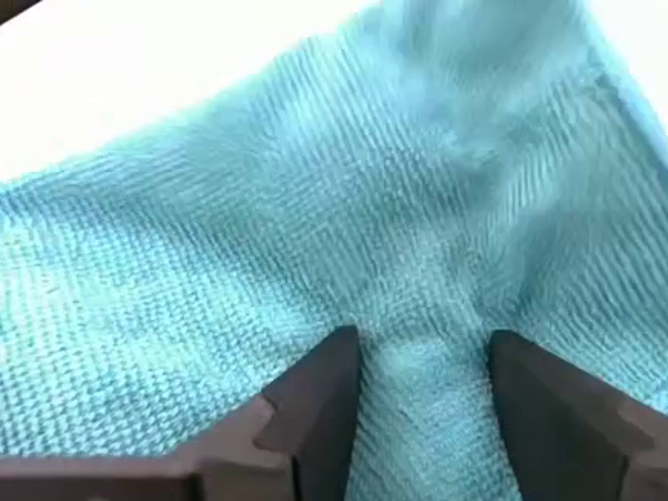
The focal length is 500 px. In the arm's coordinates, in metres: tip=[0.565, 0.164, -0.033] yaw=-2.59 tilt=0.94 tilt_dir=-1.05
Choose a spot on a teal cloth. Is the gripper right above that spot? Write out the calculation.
Teal cloth: at (423, 189)
Spot straight below the gripper: (431, 361)
Gap right in the picture ≈ -0.002 m
Gap up in the picture ≈ 0.039 m
Picture right, in the arm's axes = (cos(yaw), sin(yaw)) = (cos(-2.59), sin(-2.59)) = (-0.852, -0.524)
Picture up, in the arm's axes = (-sin(yaw), cos(yaw)) = (0.524, -0.852)
Move = gap right × picture right + gap up × picture up = -0.002 × (-0.852, -0.524) + 0.039 × (0.524, -0.852) = (0.022, -0.032) m
Target = tip + move = (0.565, 0.164) + (0.022, -0.032) = (0.587, 0.132) m
Distance to move = √(0.022² + (-0.032)²) = 0.039 m
Lined up (within 0.02 m)? 0.039 ≥ 0.02, so no
